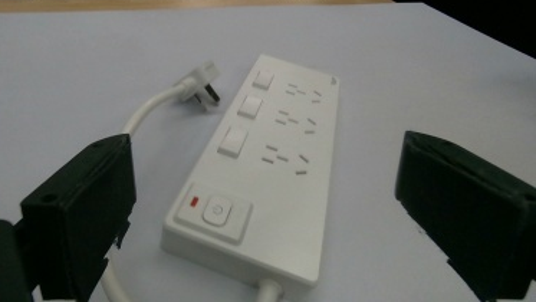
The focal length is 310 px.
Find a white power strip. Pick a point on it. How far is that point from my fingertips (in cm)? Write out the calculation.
Where the fingertips would meet: pixel (259, 147), depth ≈ 11.2 cm
White power strip: pixel (265, 166), depth ≈ 20.6 cm
Ahead = object depth − fingertip depth = 20.6 − 11.2 = 9.4 cm
Right of the fingertips ≈ 1.2 cm
Down from the fingertips ≈ 1.8 cm
Straight-line distance = √(ahead² + right² + down²) = √(9.4² + 1.2² + 1.8²) = 9.6 cm
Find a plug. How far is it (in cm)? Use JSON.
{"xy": [201, 79], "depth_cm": 25.2}
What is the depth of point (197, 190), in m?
0.180
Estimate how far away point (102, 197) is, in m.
0.074
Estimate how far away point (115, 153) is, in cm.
8.2
